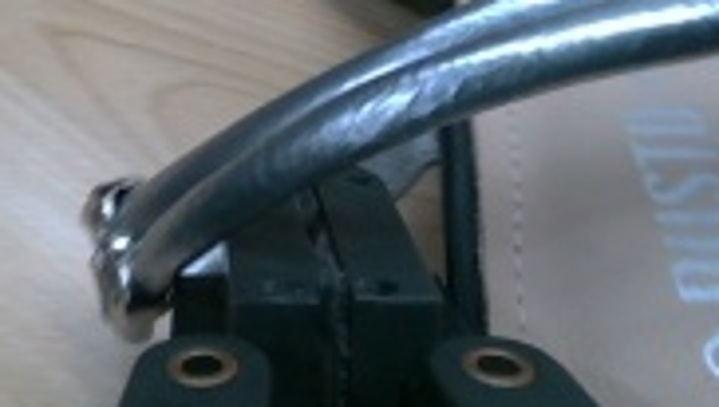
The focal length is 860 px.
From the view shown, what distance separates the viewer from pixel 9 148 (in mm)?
156

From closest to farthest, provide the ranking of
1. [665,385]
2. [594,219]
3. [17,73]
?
[665,385] < [594,219] < [17,73]

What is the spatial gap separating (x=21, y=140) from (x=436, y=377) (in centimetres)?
11.3

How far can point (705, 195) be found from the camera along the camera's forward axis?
114 mm

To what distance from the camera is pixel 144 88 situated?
0.16 meters

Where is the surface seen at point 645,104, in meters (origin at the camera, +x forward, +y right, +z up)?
(0.108, 0.034, 0.012)

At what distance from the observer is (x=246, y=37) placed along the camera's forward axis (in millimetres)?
172

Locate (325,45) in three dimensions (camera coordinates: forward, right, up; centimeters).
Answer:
(17.2, -0.7, 3.2)

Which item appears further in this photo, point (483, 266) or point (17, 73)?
point (17, 73)

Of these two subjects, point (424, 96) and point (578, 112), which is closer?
point (424, 96)

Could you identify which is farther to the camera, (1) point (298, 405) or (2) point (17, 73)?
(2) point (17, 73)

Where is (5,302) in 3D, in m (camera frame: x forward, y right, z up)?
(0.140, -0.060, -0.017)

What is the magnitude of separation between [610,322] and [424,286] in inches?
1.30

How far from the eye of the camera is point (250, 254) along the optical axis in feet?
0.28

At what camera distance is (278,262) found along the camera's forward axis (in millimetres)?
85

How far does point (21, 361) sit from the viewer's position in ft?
0.44

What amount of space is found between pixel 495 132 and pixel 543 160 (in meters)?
0.01

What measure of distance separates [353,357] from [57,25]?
124 millimetres

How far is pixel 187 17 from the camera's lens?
0.17 metres

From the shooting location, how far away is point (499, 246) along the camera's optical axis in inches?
4.21

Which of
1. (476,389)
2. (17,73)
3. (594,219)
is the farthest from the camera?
(17,73)
